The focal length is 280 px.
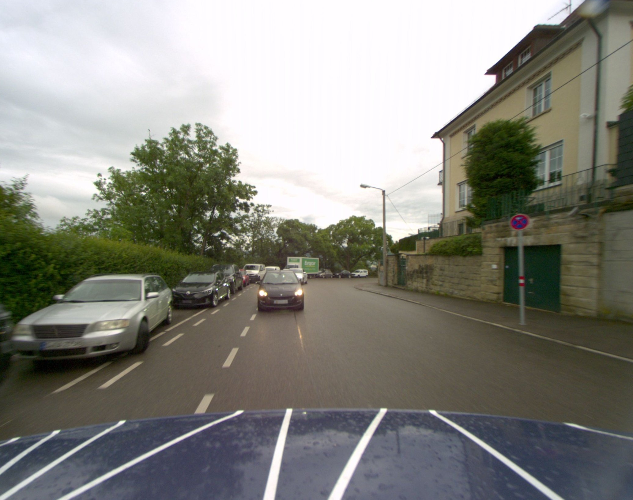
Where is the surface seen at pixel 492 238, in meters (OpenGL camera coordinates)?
(6.86, 0.40, -11.92)

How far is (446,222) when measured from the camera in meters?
23.7

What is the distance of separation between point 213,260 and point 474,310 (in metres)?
21.4

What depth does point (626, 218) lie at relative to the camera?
769cm

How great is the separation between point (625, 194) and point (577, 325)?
348 centimetres

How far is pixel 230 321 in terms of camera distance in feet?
28.1

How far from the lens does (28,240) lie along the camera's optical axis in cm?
677

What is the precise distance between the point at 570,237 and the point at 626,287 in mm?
1832

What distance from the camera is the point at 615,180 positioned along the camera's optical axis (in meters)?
8.40

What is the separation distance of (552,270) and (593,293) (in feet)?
5.12

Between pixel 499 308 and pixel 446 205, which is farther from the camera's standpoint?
pixel 446 205

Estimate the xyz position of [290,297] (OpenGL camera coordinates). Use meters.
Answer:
(-1.00, -1.70, -9.87)

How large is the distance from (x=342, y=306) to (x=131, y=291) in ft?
25.8

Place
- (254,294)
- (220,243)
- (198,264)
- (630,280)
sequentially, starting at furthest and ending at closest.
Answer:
1. (220,243)
2. (198,264)
3. (254,294)
4. (630,280)

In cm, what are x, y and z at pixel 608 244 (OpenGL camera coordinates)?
(744, 11, -803)

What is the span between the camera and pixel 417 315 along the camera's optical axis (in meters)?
9.90

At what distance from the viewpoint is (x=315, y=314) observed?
9.59 m

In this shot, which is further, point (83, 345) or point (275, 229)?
point (275, 229)

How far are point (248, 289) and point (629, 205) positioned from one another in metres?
17.7

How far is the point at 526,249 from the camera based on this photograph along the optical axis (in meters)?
10.7

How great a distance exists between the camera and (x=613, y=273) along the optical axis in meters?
7.88

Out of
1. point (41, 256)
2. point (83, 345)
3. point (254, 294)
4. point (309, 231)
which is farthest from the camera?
point (309, 231)

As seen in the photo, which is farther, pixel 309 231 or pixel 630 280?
pixel 309 231
